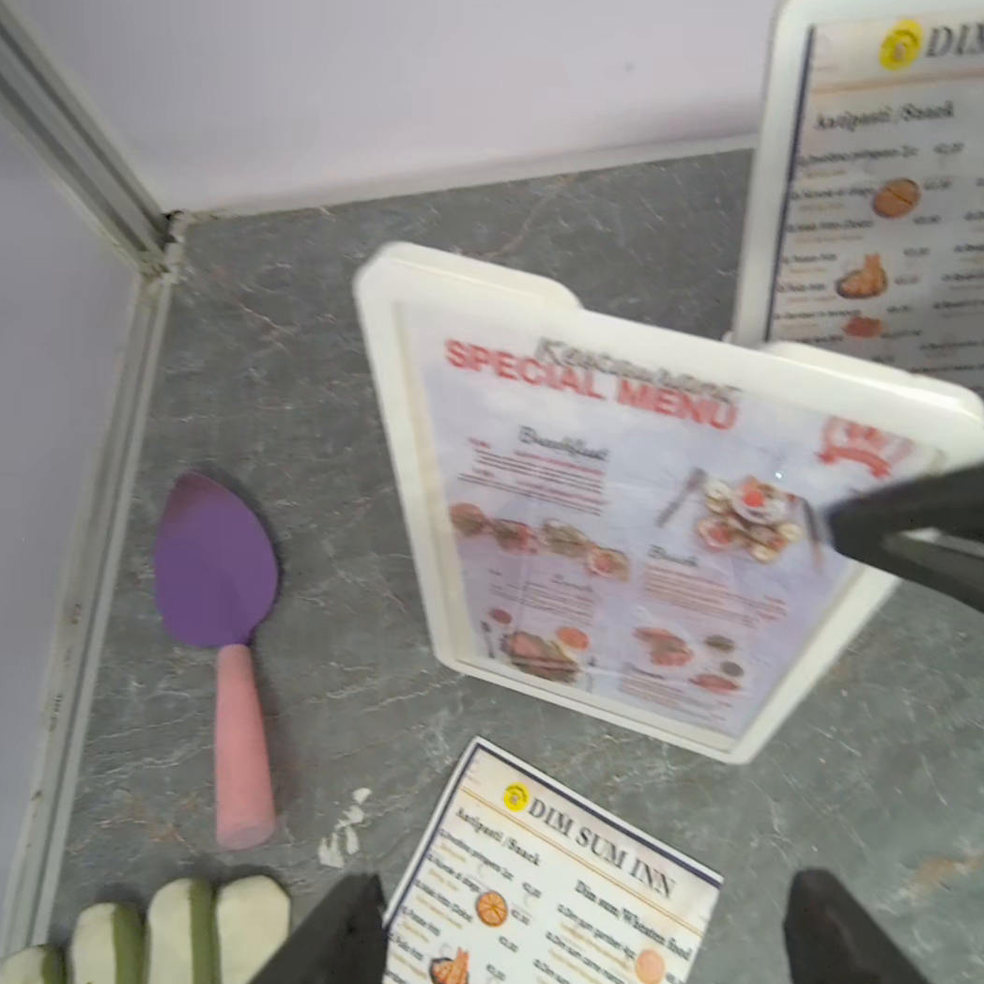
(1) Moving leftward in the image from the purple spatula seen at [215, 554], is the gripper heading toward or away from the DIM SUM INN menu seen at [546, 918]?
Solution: Away from.
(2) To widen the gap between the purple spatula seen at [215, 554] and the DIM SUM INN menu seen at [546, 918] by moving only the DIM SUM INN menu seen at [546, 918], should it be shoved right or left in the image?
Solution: Right.
